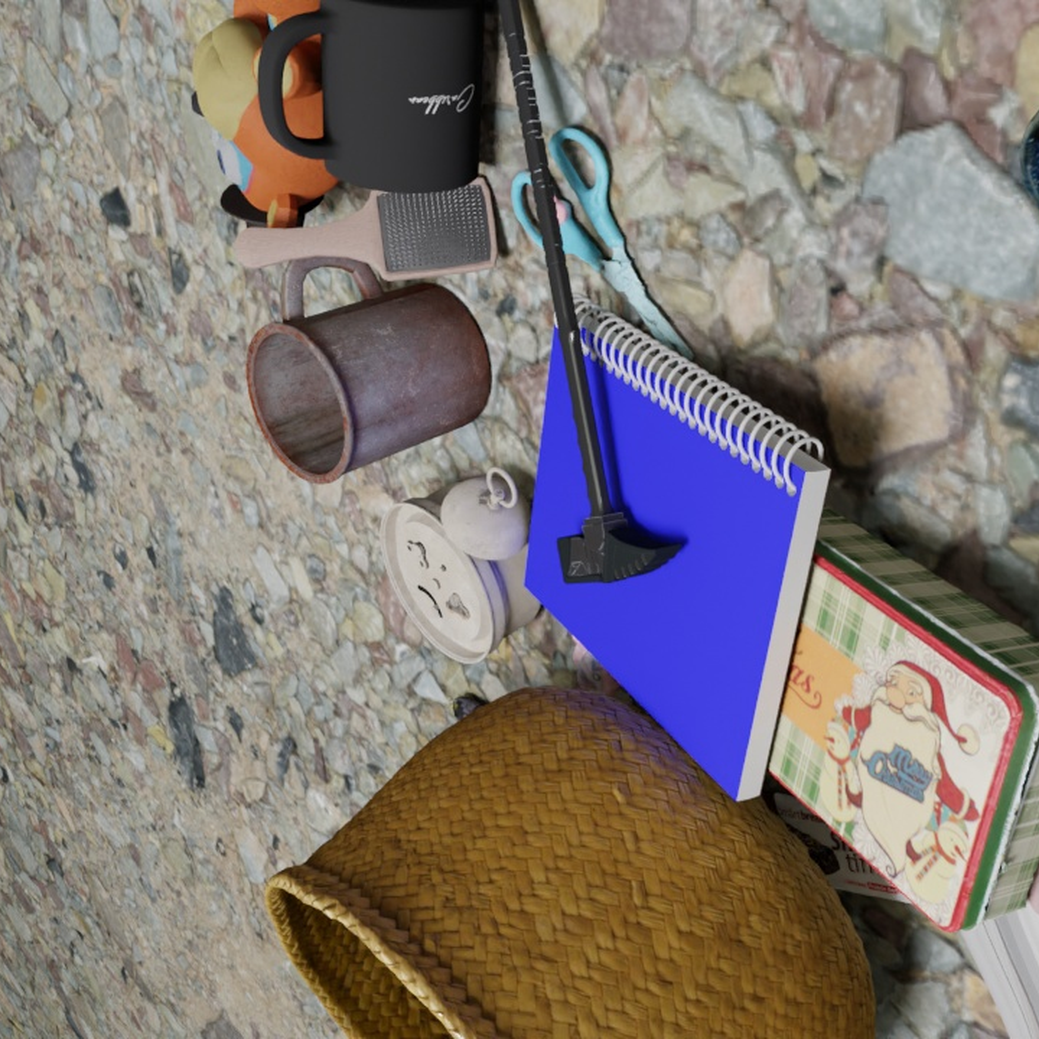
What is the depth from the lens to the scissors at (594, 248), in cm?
65.2
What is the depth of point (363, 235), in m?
0.683
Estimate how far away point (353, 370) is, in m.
0.690
